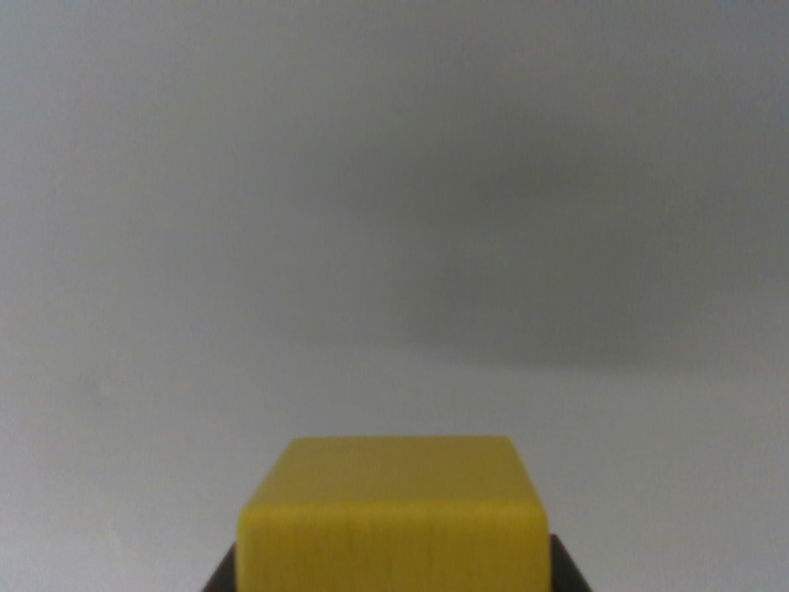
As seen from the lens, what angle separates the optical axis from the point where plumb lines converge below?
Approx. 5°
